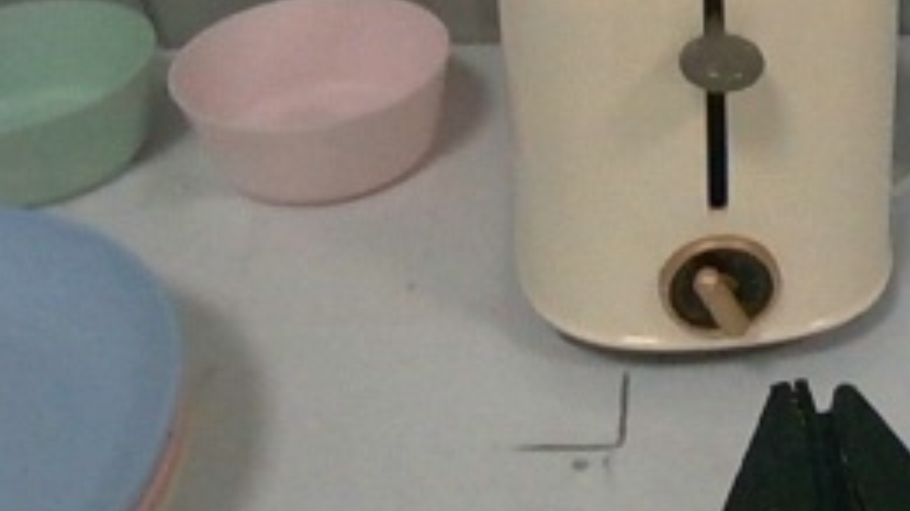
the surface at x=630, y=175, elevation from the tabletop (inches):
3
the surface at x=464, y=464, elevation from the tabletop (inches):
0
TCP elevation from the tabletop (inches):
10
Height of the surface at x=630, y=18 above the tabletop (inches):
5
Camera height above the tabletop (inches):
13
